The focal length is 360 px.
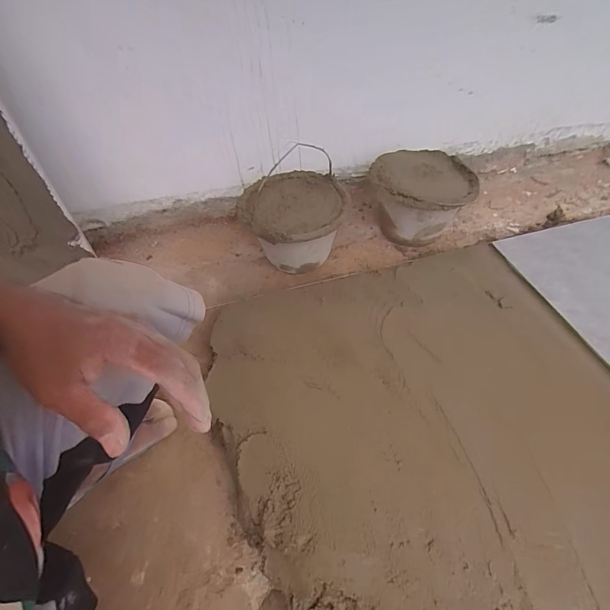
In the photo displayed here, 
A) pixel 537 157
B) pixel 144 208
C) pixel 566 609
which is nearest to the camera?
pixel 566 609

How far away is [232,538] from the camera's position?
0.543 meters

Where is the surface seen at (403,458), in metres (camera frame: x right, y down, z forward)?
(0.157, 0.245, 0.569)

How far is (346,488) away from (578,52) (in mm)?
1211

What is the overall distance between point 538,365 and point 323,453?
405 millimetres

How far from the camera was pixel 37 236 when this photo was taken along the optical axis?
2.527 feet

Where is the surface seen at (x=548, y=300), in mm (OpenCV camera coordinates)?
(509, -9, 747)

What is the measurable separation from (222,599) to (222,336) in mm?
414

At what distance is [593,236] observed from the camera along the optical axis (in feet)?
2.794

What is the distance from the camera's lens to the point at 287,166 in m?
0.870

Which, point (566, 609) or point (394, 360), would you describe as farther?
point (394, 360)

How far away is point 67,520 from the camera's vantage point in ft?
1.867

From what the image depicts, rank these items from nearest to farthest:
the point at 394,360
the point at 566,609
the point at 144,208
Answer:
the point at 566,609 < the point at 394,360 < the point at 144,208

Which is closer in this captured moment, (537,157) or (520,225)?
(520,225)

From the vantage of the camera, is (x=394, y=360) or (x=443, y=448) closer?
(x=443, y=448)

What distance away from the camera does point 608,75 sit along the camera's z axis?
1017 millimetres

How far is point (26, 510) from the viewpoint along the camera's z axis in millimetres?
277

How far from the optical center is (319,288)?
2.642ft

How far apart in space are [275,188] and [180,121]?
0.298 m

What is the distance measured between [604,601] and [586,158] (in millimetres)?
1229

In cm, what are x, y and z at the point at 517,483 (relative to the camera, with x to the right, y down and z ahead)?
(31.8, 26.7, 53.4)

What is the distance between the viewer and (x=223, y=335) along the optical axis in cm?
72.2

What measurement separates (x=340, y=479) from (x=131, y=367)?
1.403 feet
